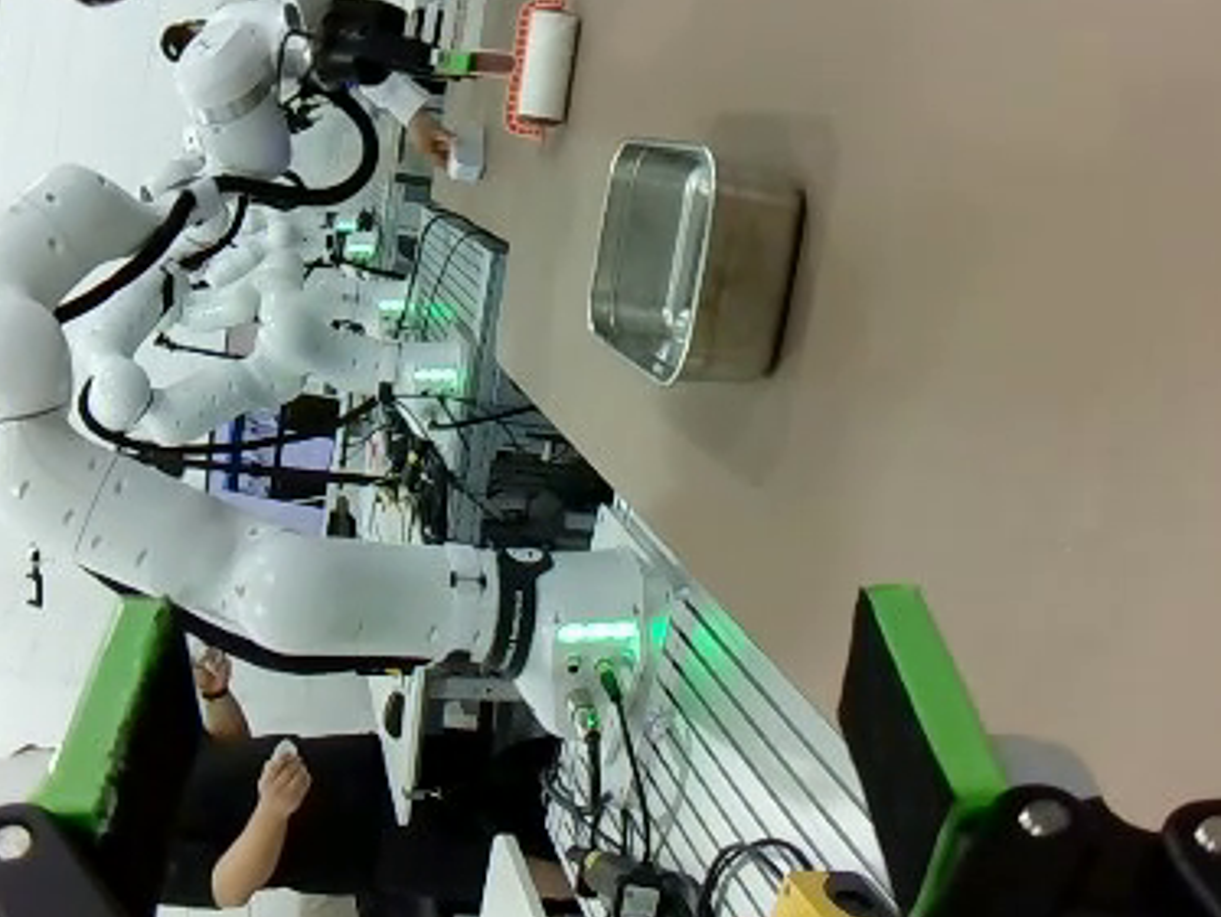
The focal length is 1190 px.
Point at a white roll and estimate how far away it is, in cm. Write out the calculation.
Pixel: (553, 31)
Edges: (540, 117), (554, 11)
Span in pixels = √((554 - 540)² + (117 - 11)²) = 107 px
Actual span ≈ 10.1 cm
Distance = focal length · actual span / span in pixels = 1190 · 10.1 / 107 = 112.3 cm
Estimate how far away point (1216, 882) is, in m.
0.078
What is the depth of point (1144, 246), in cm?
35.6
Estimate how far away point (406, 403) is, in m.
2.387
